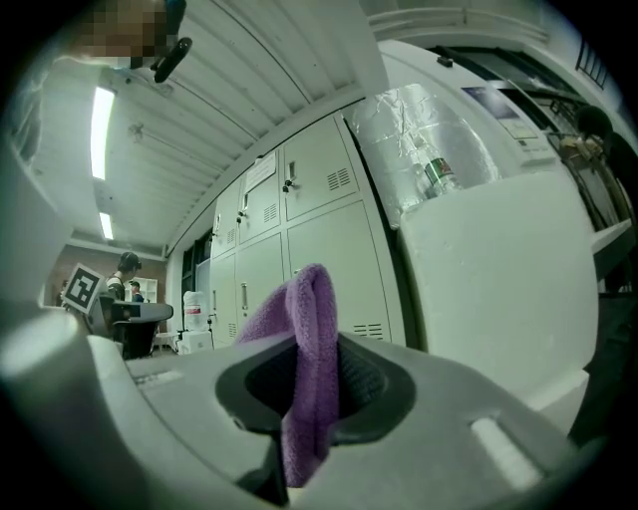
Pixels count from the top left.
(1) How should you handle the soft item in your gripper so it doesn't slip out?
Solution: Keep a steady, gentle grip on a bunched fold of the fabric and avoid snagging it while moving.
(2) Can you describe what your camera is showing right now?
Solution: A purple cloth is held in the gripper in front of a bank of pale metal lockers, with a white box-like object and a bottle to the right and a room with ceiling lights to the left.
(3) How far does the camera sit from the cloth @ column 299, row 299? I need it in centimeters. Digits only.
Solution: 9.4
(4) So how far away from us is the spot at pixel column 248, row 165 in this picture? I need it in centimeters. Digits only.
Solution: 150.8
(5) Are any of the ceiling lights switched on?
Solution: Yes, they are on.
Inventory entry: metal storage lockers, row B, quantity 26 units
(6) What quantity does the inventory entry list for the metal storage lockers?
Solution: The entry lists 26 units.
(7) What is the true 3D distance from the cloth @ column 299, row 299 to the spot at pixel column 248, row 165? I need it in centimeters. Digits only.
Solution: 195.0
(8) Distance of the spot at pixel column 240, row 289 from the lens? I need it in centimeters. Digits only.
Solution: 58.5
